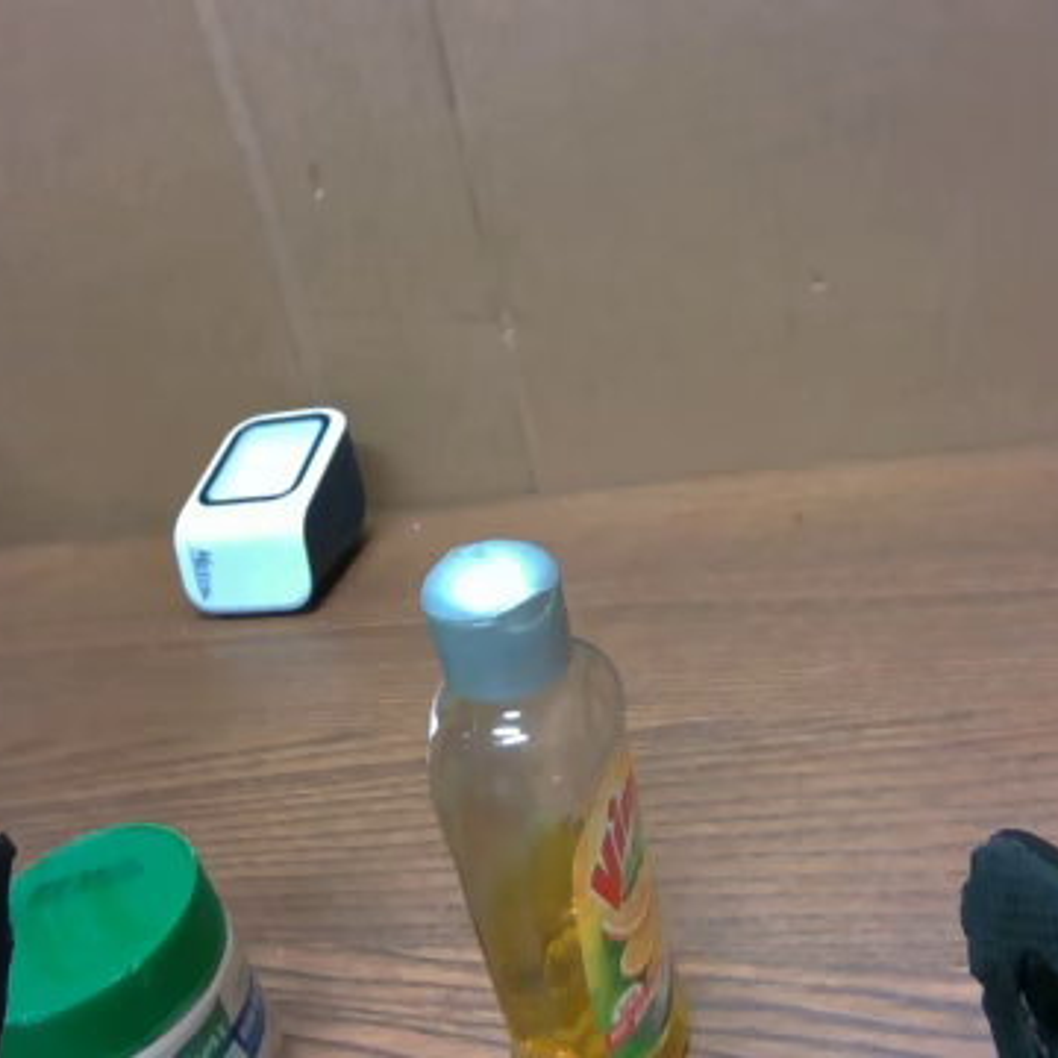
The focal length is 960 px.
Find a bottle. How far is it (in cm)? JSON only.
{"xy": [530, 753], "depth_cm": 21.0}
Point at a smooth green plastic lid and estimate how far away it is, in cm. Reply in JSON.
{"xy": [119, 921], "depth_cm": 25.1}
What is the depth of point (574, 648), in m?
0.217
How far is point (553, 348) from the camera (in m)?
0.617
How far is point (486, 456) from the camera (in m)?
0.663
